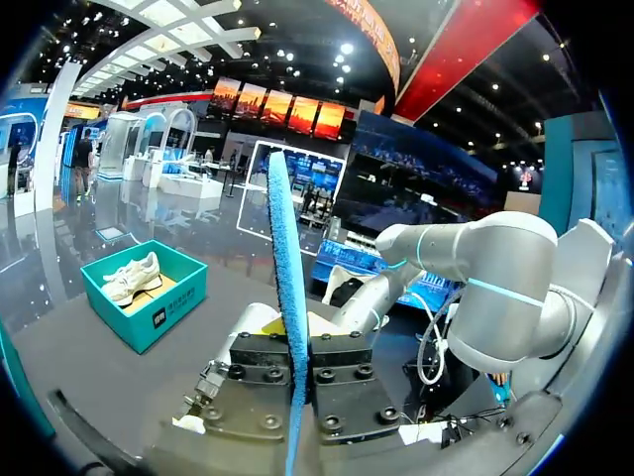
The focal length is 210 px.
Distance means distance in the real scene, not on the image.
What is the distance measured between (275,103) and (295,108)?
70.0 cm

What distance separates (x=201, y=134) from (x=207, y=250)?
501.8 cm

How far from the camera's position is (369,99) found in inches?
208.45

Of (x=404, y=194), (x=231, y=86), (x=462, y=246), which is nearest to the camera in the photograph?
(x=462, y=246)

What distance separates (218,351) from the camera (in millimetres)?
495

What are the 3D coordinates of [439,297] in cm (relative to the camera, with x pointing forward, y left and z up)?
(203.8, -150.8, -70.7)

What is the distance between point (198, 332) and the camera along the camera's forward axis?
1.736ft

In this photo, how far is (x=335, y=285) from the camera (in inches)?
67.03

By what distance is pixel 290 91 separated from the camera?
5.739 m

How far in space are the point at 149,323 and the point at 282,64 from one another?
671.6 cm

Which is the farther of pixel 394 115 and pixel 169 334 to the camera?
pixel 394 115

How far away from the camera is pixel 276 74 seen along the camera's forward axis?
5.189m

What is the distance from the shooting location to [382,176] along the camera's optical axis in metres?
2.178

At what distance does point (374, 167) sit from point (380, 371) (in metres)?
2.035

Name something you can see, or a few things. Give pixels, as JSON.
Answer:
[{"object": "insole", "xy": [287, 328]}]

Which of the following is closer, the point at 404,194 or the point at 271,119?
the point at 404,194

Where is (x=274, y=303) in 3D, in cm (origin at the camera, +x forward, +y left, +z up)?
(81.8, 14.3, -27.1)

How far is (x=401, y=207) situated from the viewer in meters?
2.157
